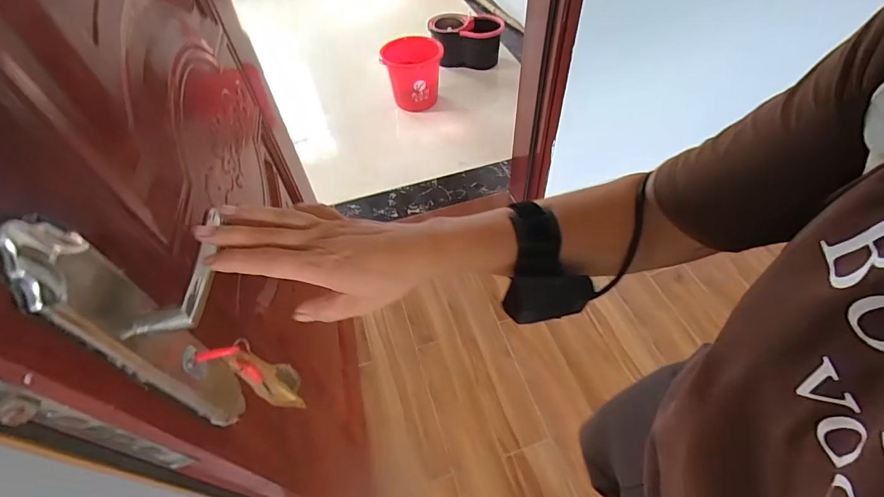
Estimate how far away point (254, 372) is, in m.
0.40
